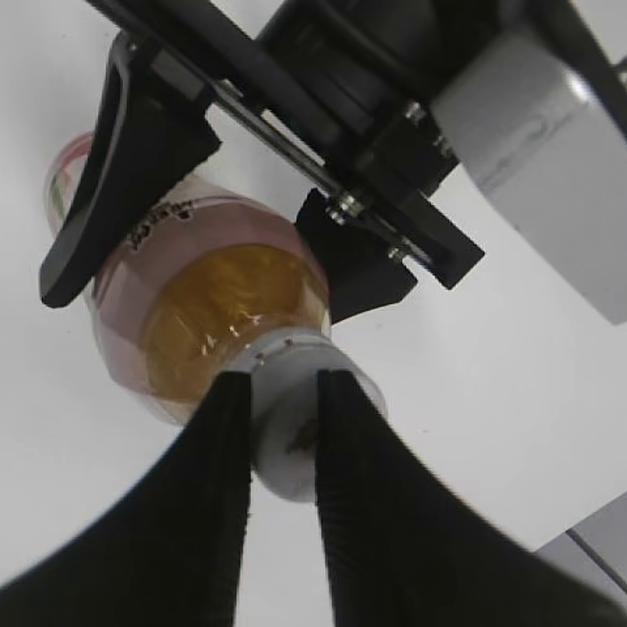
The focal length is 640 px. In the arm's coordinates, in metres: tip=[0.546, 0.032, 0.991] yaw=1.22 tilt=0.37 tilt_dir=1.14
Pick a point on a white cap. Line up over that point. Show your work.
White cap: at (291, 433)
Going straight down, the gripper lands at: (286, 424)
Offset right in the picture ≈ -0.002 m
Offset up in the picture ≈ 0.005 m
Picture right, in the arm's axes = (cos(yaw), sin(yaw)) = (cos(1.22), sin(1.22)) = (0.344, 0.939)
Picture up, in the arm's axes = (-sin(yaw), cos(yaw)) = (-0.939, 0.344)
Move = offset right × picture right + offset up × picture up = -0.002 × (0.344, 0.939) + 0.005 × (-0.939, 0.344) = (-0.005, 0.000) m
New position = tip + move = (0.546, 0.032) + (-0.005, 0.000) = (0.541, 0.032) m
Length of the move = √((-0.005)² + 0.000²) = 0.005 m
Lined up already (within 0.02 m)? 0.005 < 0.02, so yes
